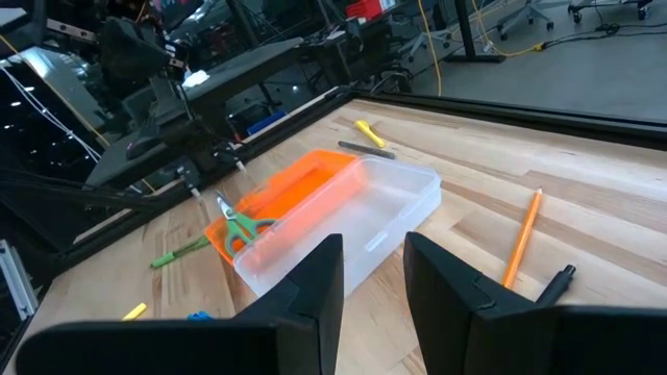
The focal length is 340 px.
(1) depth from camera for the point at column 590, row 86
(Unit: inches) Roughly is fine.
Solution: 84 inches
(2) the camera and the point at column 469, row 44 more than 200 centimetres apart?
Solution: Yes
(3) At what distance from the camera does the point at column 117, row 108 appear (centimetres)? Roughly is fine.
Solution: 346 centimetres
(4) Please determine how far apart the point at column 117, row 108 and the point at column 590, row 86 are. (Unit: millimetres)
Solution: 4123 millimetres
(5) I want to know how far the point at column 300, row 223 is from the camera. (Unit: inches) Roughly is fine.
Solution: 16 inches
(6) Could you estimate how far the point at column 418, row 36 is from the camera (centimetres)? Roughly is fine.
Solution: 368 centimetres
